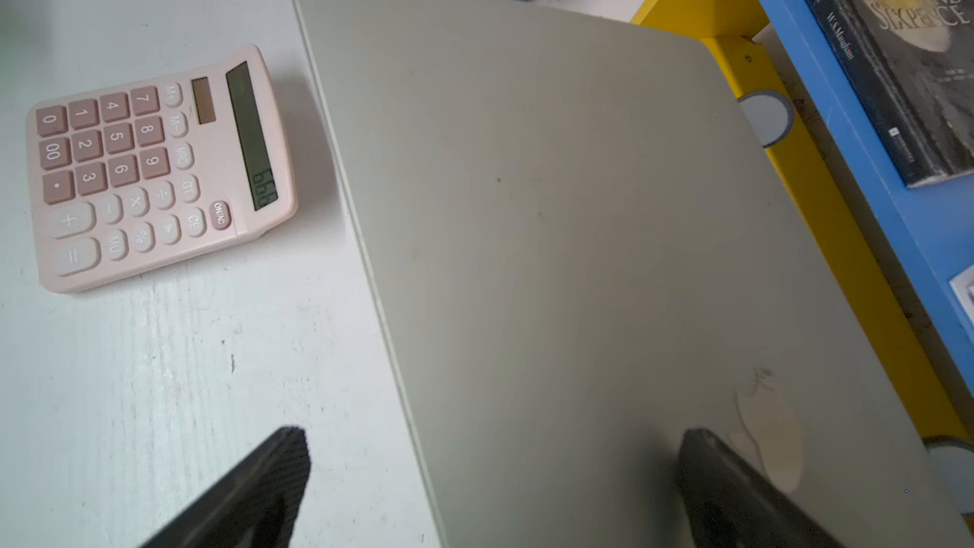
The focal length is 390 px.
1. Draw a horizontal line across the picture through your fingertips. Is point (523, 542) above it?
No.
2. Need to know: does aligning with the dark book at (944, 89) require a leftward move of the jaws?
No
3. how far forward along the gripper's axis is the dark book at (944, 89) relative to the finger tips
I'd say 19.9 cm.
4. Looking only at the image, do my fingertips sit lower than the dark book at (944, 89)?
Yes.
